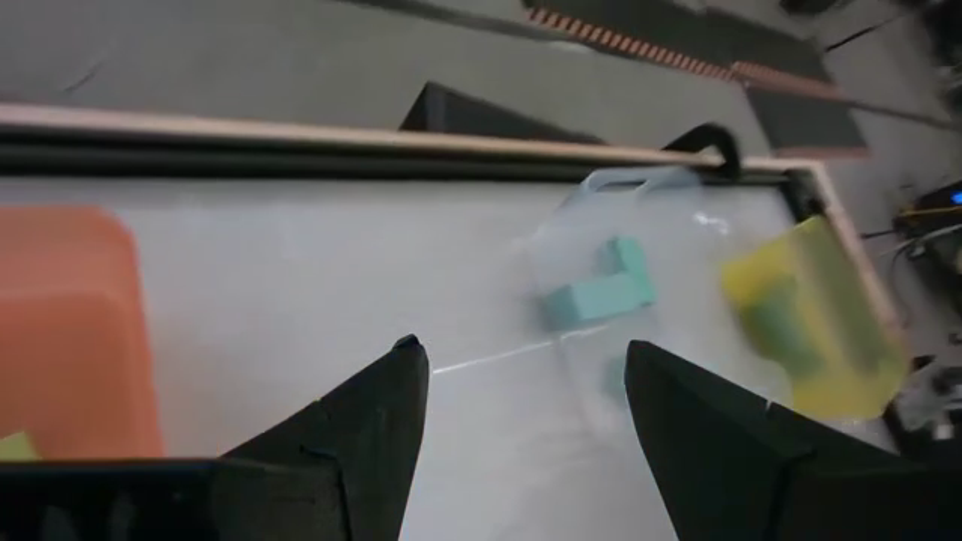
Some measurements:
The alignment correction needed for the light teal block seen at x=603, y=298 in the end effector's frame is 7.6 cm to the right and 8.3 cm down.
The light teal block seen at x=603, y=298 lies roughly 25.9 cm from the fingertips.
